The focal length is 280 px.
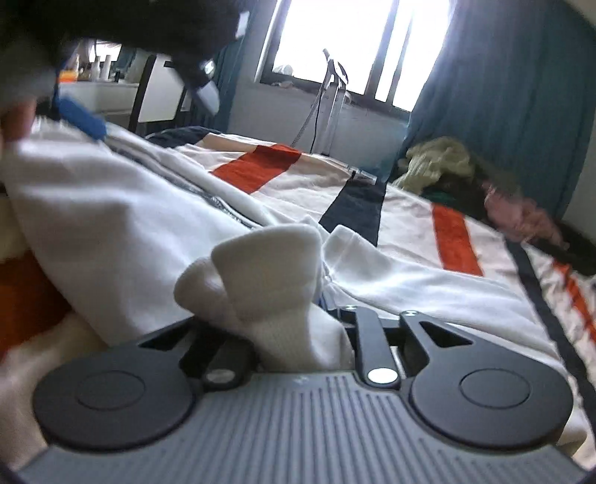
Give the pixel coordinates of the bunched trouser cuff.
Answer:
(268, 268)

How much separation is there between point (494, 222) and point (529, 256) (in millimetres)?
735

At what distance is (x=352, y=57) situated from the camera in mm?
1640

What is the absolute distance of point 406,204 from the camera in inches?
23.37

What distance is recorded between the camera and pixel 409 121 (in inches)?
58.46

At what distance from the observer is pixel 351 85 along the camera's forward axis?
1713mm

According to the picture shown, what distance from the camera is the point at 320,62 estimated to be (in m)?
1.694

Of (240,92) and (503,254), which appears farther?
(240,92)

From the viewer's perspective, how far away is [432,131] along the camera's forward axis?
4.785ft

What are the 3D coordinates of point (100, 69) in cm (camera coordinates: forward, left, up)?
(105.8, 115.8, 93.4)

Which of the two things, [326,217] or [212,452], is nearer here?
[212,452]

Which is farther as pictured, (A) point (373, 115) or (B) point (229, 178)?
(A) point (373, 115)

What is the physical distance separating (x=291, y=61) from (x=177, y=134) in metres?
1.542

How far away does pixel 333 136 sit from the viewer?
5.523ft

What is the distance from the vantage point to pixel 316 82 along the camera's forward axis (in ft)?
5.485

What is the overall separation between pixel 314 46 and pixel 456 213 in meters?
1.672

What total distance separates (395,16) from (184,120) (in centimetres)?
166.0

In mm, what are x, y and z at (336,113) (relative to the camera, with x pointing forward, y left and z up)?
(1600, -199, 734)
